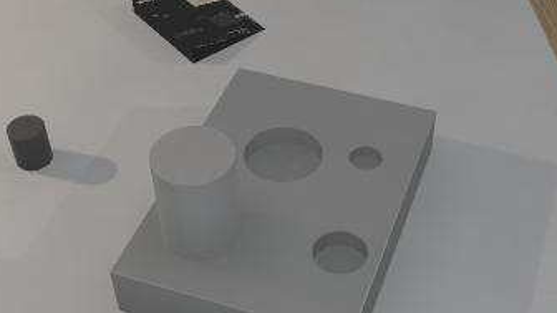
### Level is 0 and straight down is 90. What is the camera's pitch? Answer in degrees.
44°

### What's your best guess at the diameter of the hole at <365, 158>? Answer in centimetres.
2.1 cm

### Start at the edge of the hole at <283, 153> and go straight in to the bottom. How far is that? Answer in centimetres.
1.4 cm

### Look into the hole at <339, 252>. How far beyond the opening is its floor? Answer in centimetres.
1.2 cm

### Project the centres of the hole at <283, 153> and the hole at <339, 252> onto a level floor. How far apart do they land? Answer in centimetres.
8.7 cm

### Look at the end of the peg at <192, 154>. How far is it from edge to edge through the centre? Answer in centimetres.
4.6 cm

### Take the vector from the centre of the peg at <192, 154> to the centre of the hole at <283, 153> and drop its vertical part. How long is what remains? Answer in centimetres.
7.8 cm

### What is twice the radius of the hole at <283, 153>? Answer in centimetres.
5.0 cm

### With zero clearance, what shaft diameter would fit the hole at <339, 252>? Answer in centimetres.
3.2 cm

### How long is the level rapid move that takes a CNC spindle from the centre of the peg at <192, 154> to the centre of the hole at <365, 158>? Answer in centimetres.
11.4 cm

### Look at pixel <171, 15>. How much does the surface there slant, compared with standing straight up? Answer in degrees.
79°

